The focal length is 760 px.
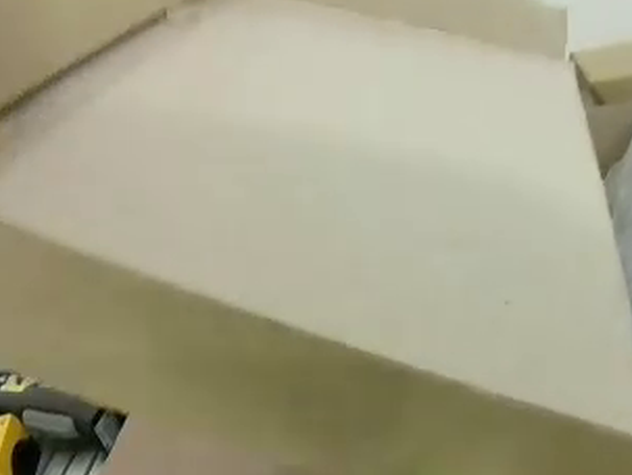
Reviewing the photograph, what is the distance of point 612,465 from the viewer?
0.10 m

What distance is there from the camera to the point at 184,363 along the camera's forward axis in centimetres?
10.8

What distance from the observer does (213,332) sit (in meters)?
0.10

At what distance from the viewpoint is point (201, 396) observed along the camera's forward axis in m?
0.11

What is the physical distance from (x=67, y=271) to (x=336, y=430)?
0.148 ft

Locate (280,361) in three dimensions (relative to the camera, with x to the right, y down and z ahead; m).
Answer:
(-0.005, 0.017, 0.105)

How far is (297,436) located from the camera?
0.365 feet

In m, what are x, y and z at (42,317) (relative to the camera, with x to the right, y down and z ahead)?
(-0.041, 0.012, 0.110)

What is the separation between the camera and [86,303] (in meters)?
0.11

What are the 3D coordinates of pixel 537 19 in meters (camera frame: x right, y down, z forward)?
(0.117, -0.118, 0.386)

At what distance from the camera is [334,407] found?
0.11 m

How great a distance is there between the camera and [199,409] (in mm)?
112

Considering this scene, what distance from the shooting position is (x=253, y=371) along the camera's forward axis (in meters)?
0.11
